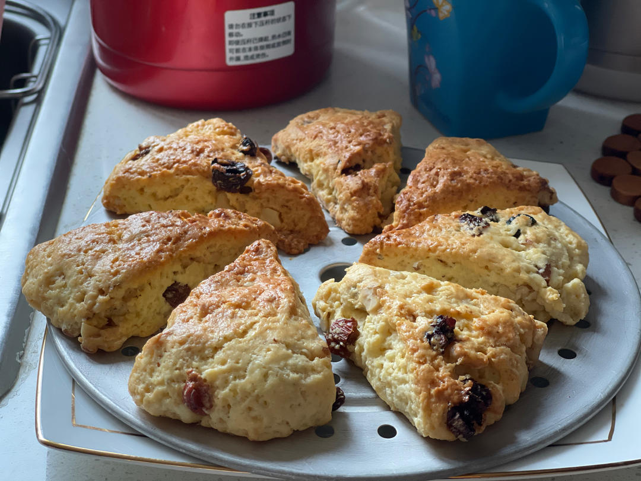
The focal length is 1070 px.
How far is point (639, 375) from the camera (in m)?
0.374
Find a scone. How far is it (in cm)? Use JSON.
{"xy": [131, 271], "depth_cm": 38.3}
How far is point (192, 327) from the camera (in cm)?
35.7
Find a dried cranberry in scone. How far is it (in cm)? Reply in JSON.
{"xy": [197, 394], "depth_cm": 34.3}
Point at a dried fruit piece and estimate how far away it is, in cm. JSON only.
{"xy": [469, 409], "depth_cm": 34.0}
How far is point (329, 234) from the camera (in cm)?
44.9
